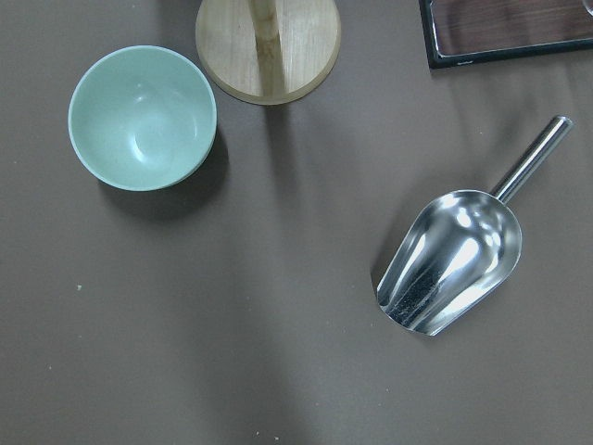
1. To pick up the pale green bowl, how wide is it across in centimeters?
Measured across, the pale green bowl comes to 13.3 centimeters.
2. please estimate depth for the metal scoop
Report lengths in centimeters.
The metal scoop lies at roughly 40.5 centimeters from the camera.
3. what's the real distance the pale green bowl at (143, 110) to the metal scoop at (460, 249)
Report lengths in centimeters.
Going straight from the pale green bowl at (143, 110) to the metal scoop at (460, 249) covers 33.9 centimeters.
